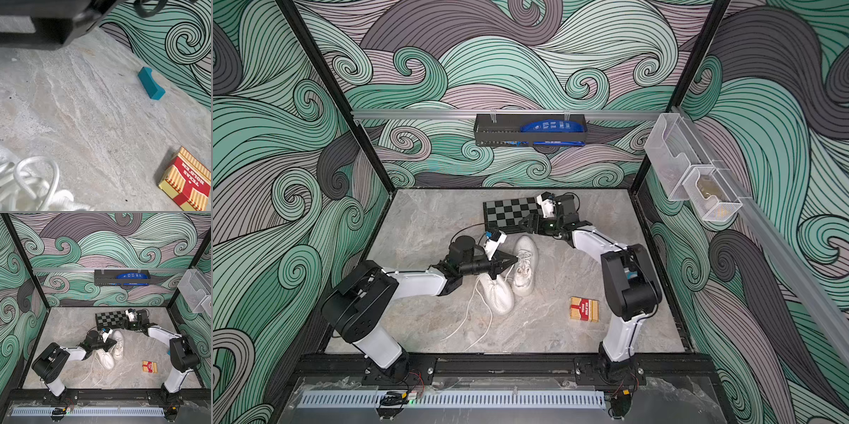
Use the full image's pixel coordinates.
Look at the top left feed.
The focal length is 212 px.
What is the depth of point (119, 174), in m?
0.29
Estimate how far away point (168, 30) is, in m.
0.58
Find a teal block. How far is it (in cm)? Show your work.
Location: (151, 86)
Edges: (141, 69), (160, 98)
Size in pixels = sqrt((160 - 141)^2 + (98 - 69)^2) = 35 px
Actual size: about 8.1 cm
Depth = focal length * actual size / size in pixels = 212 * 8.1 / 35 = 49.1 cm
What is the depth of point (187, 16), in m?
0.55
